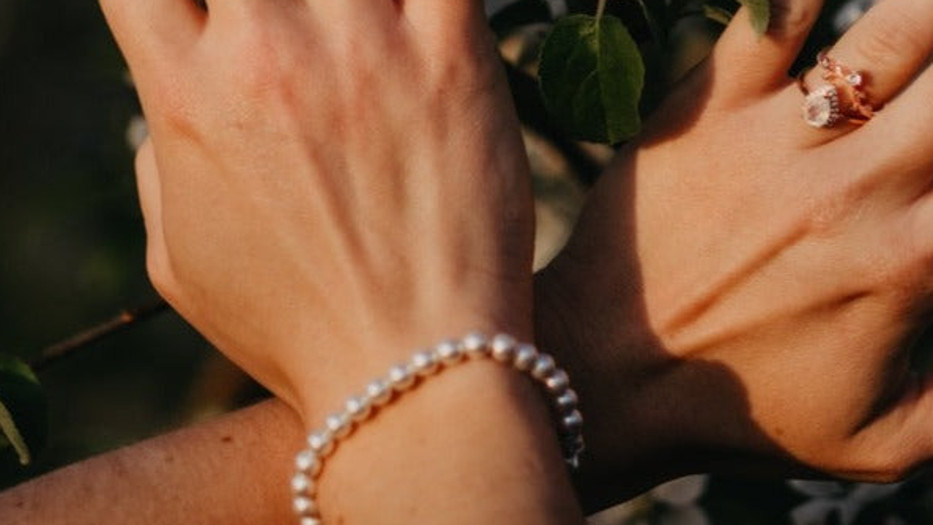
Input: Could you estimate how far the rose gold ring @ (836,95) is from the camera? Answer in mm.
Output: 649 mm
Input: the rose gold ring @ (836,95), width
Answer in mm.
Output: 20 mm
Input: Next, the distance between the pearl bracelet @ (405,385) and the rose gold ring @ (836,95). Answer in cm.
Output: 13.4 cm
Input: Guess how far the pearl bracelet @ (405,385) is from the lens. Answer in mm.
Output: 594 mm
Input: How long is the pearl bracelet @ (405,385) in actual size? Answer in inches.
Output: 2.5 in
